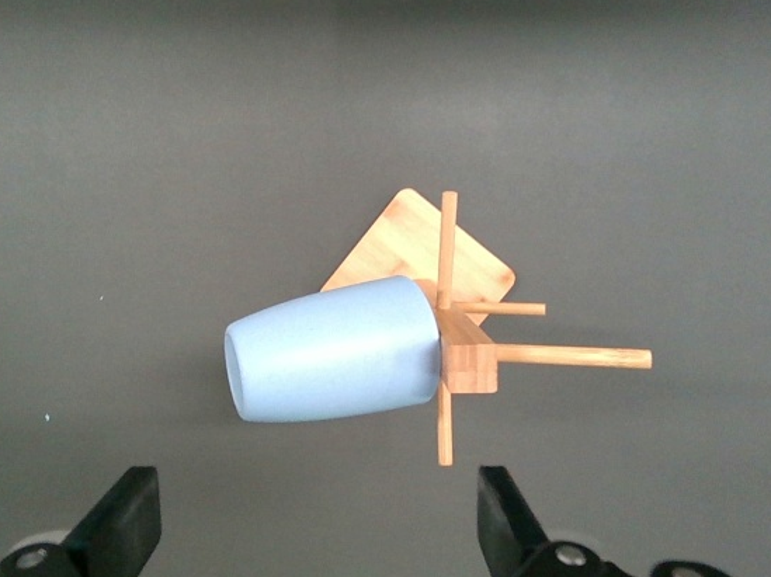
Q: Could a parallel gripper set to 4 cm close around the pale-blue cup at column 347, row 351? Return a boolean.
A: False
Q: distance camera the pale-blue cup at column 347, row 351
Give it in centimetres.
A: Around 28.7 cm.
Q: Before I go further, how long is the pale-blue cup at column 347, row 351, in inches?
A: Roughly 4.5 in at its longest.
